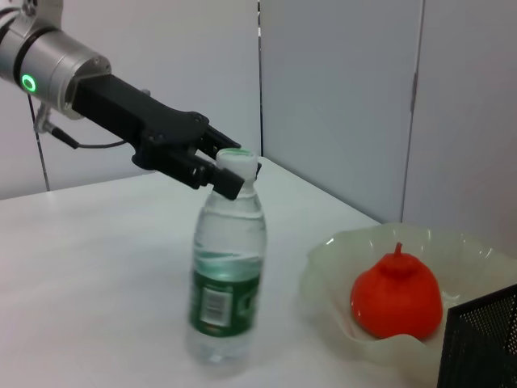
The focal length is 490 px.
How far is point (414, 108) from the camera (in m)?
0.601
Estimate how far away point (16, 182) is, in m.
0.802
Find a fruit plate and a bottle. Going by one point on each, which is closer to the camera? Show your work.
Fruit plate: pixel (469, 270), depth ≈ 51.9 cm
Bottle: pixel (230, 242), depth ≈ 38.3 cm
Comparison: 38.3 < 51.9
Closer: bottle
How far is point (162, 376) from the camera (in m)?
0.428
